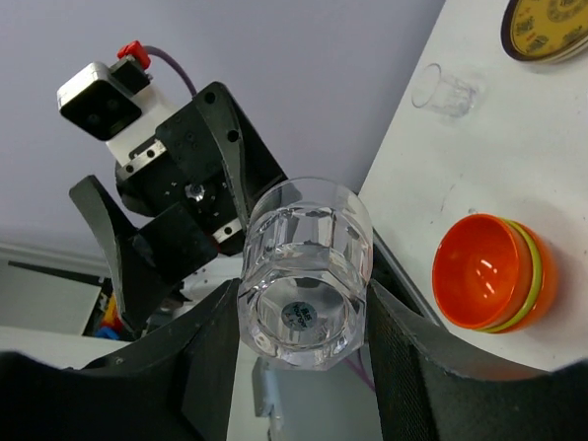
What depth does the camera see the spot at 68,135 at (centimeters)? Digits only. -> 70.4
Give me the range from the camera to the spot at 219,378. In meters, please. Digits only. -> 0.115
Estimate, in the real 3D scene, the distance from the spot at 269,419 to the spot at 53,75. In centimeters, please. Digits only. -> 84.8
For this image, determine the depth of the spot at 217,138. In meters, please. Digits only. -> 0.246
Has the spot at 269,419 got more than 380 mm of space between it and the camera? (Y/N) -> Y.
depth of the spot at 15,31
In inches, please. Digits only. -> 24.3
